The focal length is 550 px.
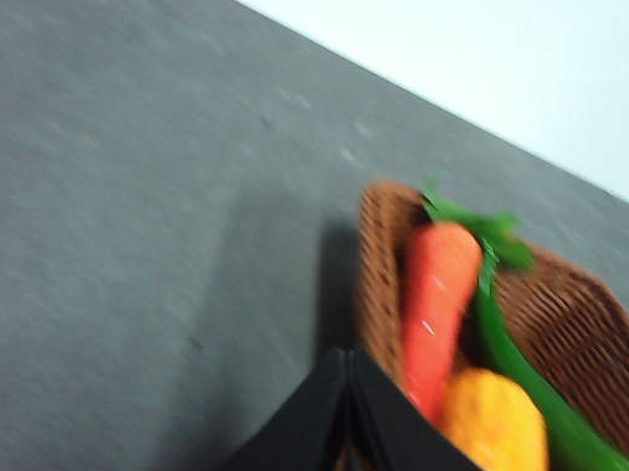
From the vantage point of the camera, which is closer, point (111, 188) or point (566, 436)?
point (566, 436)

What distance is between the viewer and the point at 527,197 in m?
0.64

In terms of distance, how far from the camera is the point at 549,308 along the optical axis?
371 millimetres

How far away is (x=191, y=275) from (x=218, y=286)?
0.049 ft

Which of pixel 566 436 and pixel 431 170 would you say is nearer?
pixel 566 436

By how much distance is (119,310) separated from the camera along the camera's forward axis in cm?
26.0

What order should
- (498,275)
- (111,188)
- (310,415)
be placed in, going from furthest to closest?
(498,275) > (111,188) > (310,415)

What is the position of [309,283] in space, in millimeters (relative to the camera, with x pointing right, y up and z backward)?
(-3, -29, -335)

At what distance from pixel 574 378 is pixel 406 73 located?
1.636 ft

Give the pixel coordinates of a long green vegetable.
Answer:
(545, 411)

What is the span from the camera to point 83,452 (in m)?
0.21

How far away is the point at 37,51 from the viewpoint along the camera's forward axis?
390mm

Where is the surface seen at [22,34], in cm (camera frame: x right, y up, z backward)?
(-20.0, 13.8, -39.6)

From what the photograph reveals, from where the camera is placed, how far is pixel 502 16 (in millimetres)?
681

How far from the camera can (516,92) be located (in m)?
0.74

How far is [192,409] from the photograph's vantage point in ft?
0.78

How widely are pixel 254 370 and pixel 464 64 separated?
0.58m

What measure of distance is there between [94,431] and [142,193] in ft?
0.50
